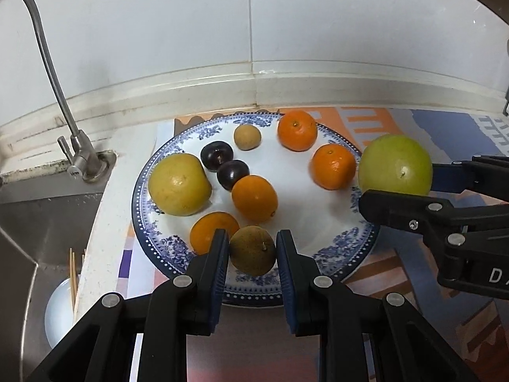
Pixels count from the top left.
- The small brown fruit at pixel <247, 137> less wide than 5.6 centimetres?
- Yes.
- What's the camera depth reading for the small brown-green fruit at pixel <253, 251> in cm? Roughly is fine. Don't use digits.
- Twelve centimetres.
- How do the blue-and-white plate and the small brown fruit at pixel <247, 137> compare, which is closer to the camera?
- The blue-and-white plate.
- which is nearer, the yellow pear or the large green fruit at pixel <395, 165>
- The large green fruit.
